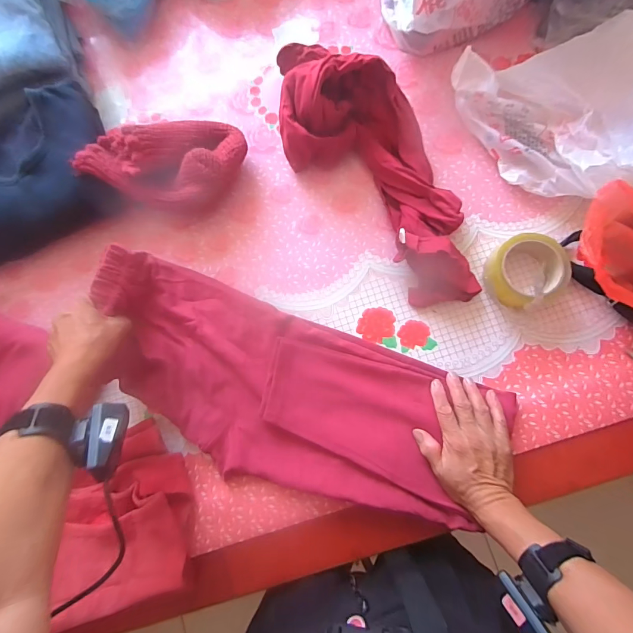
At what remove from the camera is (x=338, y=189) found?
0.595m

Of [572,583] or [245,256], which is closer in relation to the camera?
[572,583]

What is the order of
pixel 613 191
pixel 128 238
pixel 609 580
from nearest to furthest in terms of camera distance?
pixel 609 580, pixel 613 191, pixel 128 238

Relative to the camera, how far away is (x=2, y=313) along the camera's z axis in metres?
0.619

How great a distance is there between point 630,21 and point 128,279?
78.1cm

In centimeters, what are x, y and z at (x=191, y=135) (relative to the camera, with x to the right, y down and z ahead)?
(-18.8, -27.2, 55.8)

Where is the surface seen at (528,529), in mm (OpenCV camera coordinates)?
(229, 230, 403)

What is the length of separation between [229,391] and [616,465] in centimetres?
53.4

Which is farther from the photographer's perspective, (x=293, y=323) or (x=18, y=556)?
(x=293, y=323)

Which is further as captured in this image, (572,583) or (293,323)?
(293,323)

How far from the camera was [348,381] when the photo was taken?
526 mm

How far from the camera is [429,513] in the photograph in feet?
1.572

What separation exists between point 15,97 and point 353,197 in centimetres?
56.2

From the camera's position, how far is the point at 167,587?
1.543 feet

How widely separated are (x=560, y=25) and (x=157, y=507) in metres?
0.907

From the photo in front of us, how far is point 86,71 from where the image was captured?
66.5cm

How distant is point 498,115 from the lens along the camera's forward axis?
547 mm

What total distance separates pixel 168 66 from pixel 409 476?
776mm

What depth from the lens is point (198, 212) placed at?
60.5 centimetres

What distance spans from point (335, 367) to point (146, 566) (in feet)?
1.183

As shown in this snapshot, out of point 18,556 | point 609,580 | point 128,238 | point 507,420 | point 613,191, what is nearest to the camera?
point 18,556

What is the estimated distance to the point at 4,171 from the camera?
0.572m

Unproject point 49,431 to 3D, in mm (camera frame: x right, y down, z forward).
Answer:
(-239, 103, 333)
